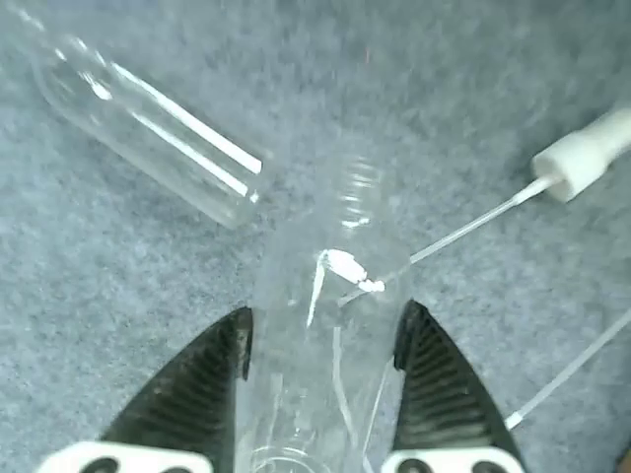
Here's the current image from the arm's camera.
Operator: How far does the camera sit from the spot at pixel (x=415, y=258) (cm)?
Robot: 20.3 cm
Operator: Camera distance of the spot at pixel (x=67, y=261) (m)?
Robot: 0.209 m
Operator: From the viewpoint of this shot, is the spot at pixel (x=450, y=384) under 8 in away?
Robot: yes
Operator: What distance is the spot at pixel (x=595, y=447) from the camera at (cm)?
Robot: 21.2 cm
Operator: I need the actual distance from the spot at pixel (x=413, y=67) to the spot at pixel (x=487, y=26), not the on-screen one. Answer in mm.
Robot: 35 mm
